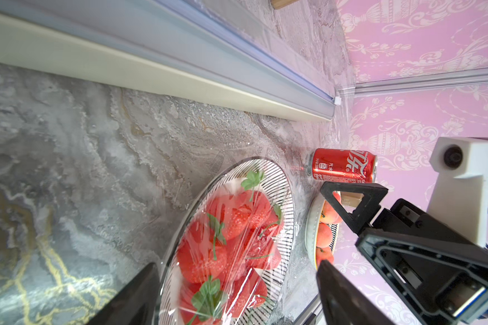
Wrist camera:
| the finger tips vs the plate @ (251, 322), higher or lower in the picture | higher |
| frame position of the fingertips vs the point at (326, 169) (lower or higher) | lower |
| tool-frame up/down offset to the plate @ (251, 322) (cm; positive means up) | -15.4 |
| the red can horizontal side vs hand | right |
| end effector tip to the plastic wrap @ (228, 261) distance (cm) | 7.2 |
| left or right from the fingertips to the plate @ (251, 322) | right |
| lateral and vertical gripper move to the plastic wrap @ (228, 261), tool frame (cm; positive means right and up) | -0.9, -5.5 |
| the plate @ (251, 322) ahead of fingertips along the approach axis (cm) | 4.9 |
